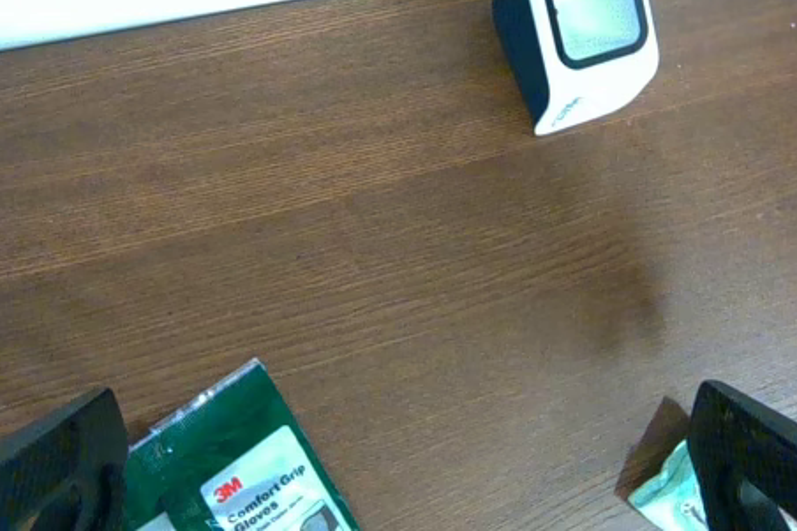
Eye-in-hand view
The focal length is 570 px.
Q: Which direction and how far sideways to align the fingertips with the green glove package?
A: 110 mm left.
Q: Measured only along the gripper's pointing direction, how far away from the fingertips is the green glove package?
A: 163 mm.
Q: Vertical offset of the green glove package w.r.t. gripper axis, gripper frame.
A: 211 mm down.
